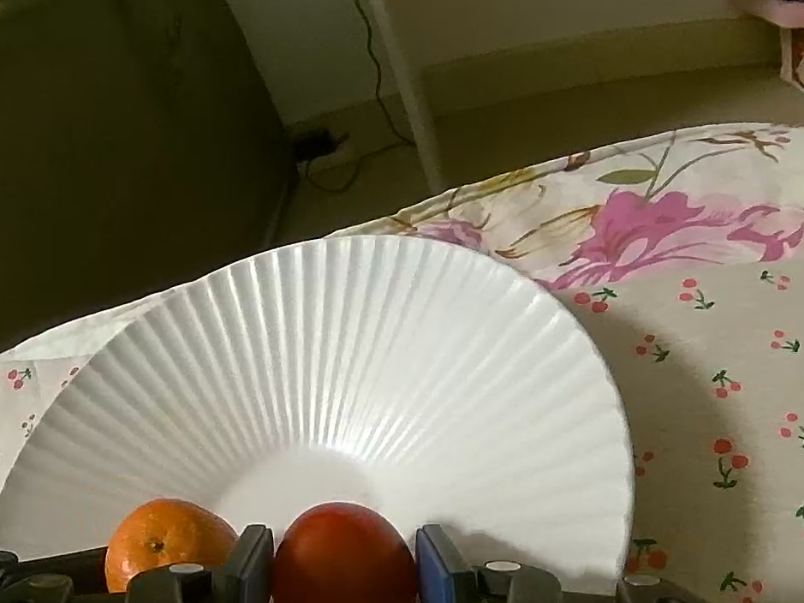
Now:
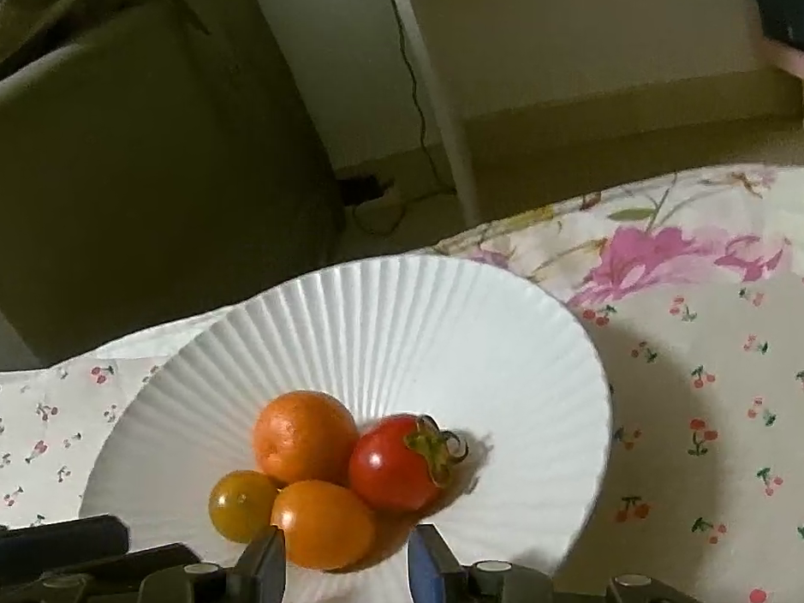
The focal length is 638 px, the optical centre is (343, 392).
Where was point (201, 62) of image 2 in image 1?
[135, 16]
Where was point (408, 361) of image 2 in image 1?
[364, 369]
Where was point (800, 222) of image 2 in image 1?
out of view
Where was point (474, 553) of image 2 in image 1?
out of view
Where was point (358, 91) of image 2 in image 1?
[309, 41]
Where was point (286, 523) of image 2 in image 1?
hidden
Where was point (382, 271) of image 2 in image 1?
[329, 257]
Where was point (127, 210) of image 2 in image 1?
[50, 183]
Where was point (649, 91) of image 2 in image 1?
[618, 38]
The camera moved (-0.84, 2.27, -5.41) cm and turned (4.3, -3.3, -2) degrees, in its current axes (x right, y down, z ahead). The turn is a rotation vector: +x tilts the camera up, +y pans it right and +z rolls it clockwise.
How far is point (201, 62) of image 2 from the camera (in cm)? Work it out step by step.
Match in image 1: (135, 16)
Lens distortion: too large to triangulate
Depth by eye ≈ 65.6 cm
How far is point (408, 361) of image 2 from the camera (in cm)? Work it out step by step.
Match in image 1: (364, 369)
Lens distortion: small
Corrected for the turn = (364, 369) rotated by (-4.3, 3.3, 2) degrees = (401, 418)
Disparity in y = 418 - 361 = 57 px
Pixels from centre = 418 - 392 = 26 px
Depth = (focal length × move down - pixels from centre × move ahead) / disparity = (638 × 2.27 - 26 × (-5.41)) / 57 = (1448.26 - (-140.66)) / 57 = 1588.92 / 57 = 27.9 cm
